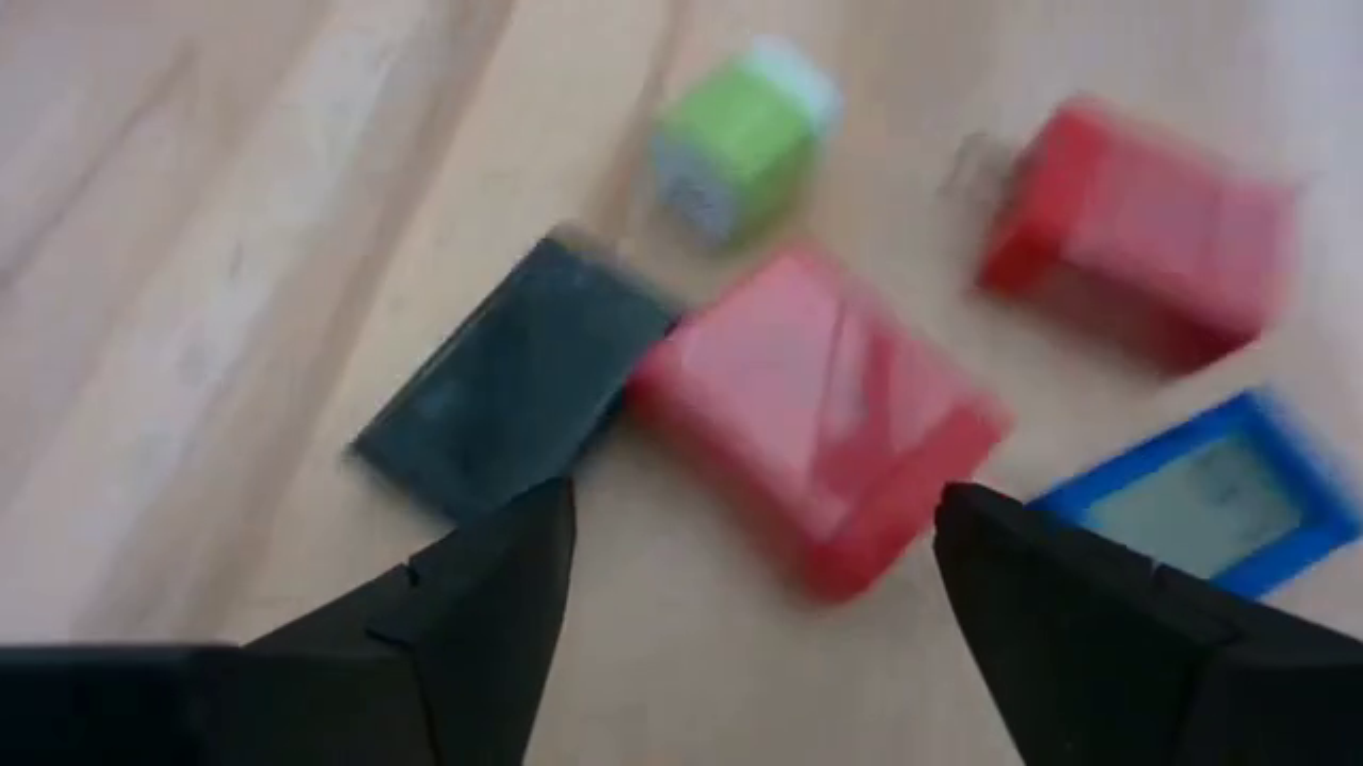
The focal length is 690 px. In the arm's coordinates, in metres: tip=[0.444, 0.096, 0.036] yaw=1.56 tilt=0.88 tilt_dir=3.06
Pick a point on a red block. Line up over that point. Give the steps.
Red block: at (820, 415)
Going straight down, the gripper lands at: (723, 557)
Offset right in the image ≈ 0.015 m
Offset up in the image ≈ 0.019 m
Image right, in the arm's axes = (cos(yaw), sin(yaw)) = (cos(1.56), sin(1.56)) = (0.011, 1.000)
Image up, in the arm's axes = (-sin(yaw), cos(yaw)) = (-1.000, 0.011)
Move = offset right × image right + offset up × image up = 0.015 × (0.011, 1.000) + 0.019 × (-1.000, 0.011) = (-0.019, 0.015) m
New position = tip + move = (0.444, 0.096) + (-0.019, 0.015) = (0.425, 0.111) m
Distance to move = √((-0.019)² + 0.015²) = 0.024 m
Lined up before the move (within 0.02 m)? 0.024 ≥ 0.02, so no
